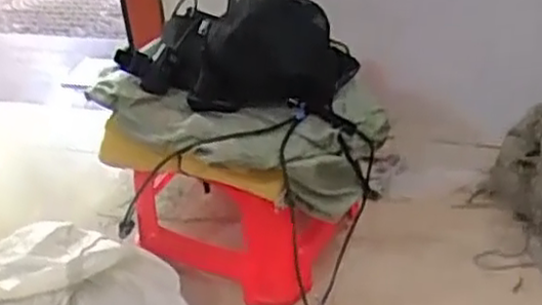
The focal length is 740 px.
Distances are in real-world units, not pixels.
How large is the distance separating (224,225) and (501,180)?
474mm

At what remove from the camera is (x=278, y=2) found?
3.231 feet

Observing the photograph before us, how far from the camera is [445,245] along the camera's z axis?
125.0 cm

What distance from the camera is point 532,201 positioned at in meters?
1.221

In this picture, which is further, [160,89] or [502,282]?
[502,282]

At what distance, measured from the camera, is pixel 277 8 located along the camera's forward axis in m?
0.989

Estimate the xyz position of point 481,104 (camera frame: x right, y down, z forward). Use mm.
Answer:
(468, -107, 1674)

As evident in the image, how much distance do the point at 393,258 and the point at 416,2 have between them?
449mm

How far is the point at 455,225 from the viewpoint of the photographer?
130.5 centimetres

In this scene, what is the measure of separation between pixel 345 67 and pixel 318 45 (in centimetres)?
6.9

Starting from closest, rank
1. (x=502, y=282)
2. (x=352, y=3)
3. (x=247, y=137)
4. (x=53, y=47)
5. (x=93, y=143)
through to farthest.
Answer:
1. (x=247, y=137)
2. (x=502, y=282)
3. (x=352, y=3)
4. (x=93, y=143)
5. (x=53, y=47)

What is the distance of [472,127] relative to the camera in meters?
1.683

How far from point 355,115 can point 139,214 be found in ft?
1.254

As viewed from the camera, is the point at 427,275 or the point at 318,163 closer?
the point at 318,163

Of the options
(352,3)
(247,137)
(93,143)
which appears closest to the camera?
(247,137)

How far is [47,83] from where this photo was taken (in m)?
1.721

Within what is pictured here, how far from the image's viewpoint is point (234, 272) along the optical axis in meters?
1.115

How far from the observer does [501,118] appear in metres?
1.733

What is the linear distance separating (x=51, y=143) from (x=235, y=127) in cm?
68.1

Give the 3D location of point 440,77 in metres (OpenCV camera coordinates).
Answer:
(0.349, -0.155, 1.548)

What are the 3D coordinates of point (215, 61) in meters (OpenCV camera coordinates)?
(-0.073, -0.120, 0.969)

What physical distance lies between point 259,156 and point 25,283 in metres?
0.442

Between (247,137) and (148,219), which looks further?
(148,219)
